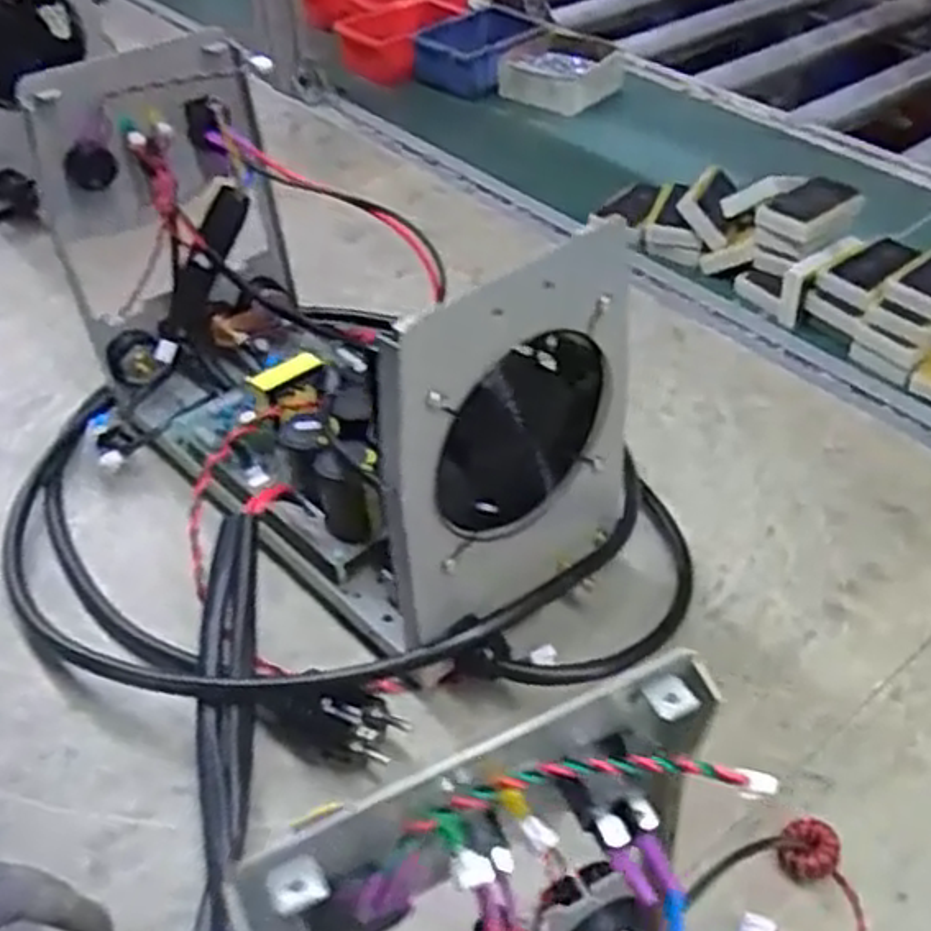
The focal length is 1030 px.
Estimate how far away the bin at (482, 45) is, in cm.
120.4
